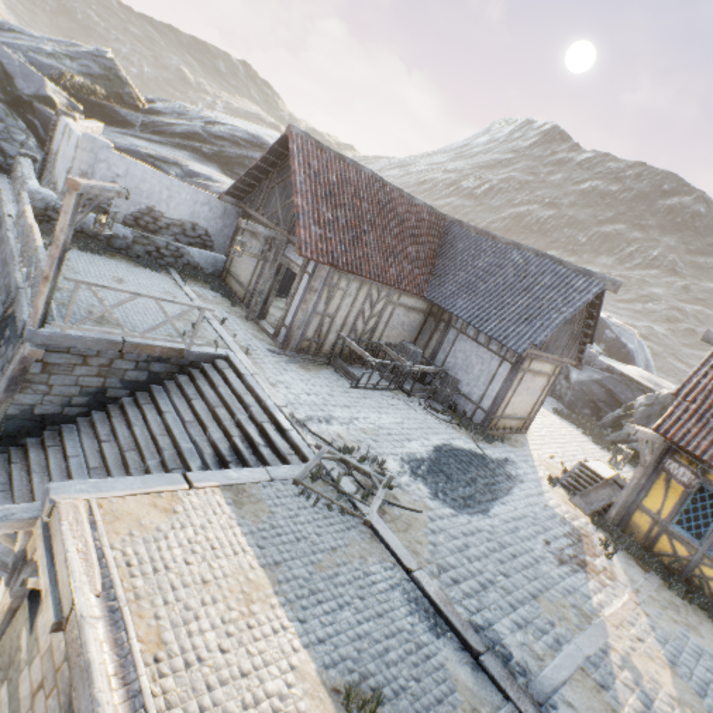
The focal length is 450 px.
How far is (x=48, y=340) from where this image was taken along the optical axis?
9378 millimetres

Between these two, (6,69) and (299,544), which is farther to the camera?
(6,69)

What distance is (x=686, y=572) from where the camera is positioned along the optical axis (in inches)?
407

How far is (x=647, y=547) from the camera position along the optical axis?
433 inches

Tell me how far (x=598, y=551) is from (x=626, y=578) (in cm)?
75

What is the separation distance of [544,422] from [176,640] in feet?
56.7

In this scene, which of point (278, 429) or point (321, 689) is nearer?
point (321, 689)

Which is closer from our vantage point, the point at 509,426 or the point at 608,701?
the point at 608,701

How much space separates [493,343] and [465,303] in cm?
162

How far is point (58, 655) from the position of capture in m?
5.34

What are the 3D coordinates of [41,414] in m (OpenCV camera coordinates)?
(-6.56, 1.19, 10.16)

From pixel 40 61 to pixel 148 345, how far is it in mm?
22405

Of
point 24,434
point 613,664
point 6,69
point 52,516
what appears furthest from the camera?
point 6,69

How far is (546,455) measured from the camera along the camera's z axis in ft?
49.3

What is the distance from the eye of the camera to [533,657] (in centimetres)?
660

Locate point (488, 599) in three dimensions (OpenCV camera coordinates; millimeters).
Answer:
(2154, 3905, 7343)

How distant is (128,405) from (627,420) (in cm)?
2022

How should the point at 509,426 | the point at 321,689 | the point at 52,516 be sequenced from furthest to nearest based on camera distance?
the point at 509,426, the point at 52,516, the point at 321,689

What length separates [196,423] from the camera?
33.5ft

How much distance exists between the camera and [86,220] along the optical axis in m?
14.8

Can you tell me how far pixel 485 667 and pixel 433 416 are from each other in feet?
26.8

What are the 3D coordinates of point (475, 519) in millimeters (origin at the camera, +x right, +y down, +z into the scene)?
(2520, 3379, 9435)

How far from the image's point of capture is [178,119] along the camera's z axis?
29220 millimetres
